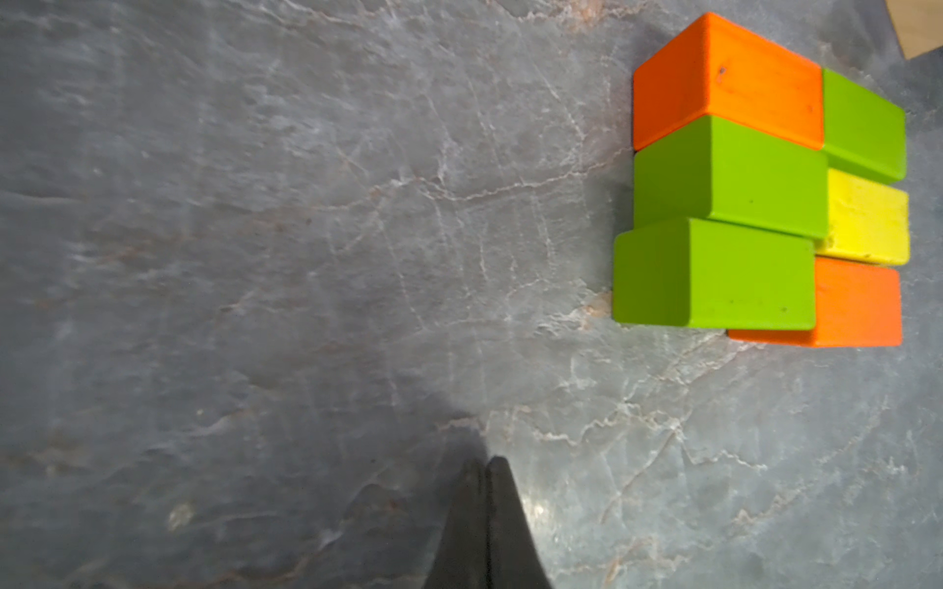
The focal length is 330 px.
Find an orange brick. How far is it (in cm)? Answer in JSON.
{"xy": [722, 72], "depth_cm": 10.0}
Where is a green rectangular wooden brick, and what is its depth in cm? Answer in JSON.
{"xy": [866, 133], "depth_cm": 12.7}
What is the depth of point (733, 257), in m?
0.098
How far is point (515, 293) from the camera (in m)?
0.106
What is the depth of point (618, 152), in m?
0.123
